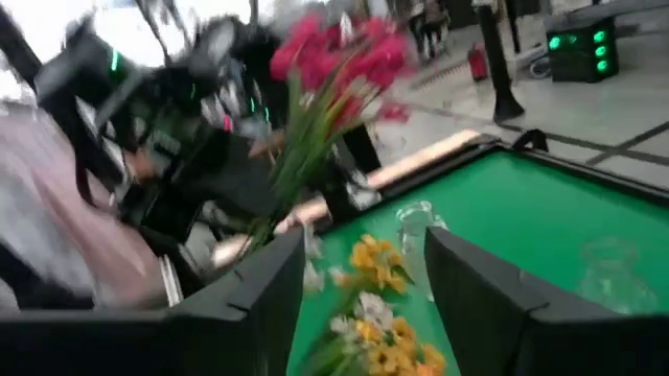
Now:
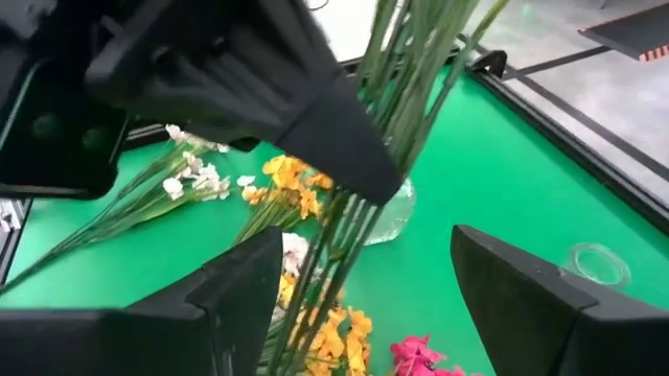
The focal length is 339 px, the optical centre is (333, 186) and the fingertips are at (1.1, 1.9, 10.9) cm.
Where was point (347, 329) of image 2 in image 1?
[422, 362]
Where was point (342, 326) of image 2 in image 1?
[417, 361]
